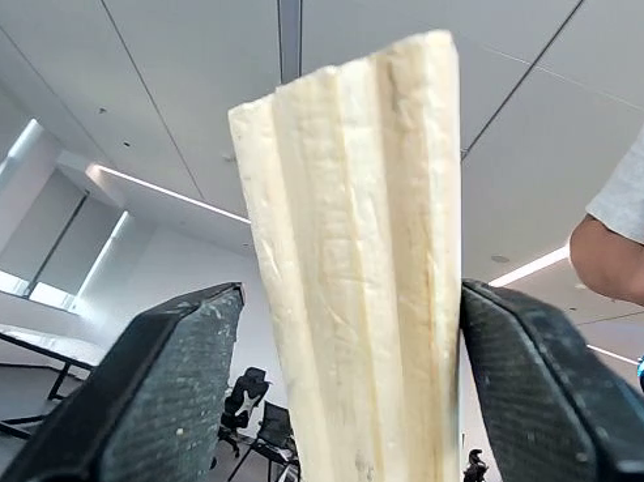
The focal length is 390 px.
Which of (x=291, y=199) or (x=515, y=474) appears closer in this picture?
(x=515, y=474)

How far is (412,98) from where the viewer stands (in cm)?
8.0

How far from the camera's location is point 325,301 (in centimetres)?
9.3

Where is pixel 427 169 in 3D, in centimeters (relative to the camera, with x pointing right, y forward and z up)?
(2.1, 8.0, 1.4)

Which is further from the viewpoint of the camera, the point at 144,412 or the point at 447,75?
the point at 447,75

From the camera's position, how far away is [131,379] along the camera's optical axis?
0.059 meters

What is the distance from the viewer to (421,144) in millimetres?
80

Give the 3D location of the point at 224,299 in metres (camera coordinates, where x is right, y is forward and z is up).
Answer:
(-0.021, 0.085, -0.013)

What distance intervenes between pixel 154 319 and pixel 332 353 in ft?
0.136

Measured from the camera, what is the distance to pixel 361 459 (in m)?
0.095

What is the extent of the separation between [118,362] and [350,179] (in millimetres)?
55

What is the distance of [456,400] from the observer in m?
0.089

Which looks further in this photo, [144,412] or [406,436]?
[406,436]

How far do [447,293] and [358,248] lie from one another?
0.022 meters

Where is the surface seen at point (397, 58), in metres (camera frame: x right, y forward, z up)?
(0.015, 0.080, 0.036)

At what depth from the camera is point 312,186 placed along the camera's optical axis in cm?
8.9

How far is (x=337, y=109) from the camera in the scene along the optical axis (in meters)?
0.084

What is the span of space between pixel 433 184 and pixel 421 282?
21mm

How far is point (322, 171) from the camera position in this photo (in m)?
0.087

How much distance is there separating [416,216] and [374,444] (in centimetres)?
5.6
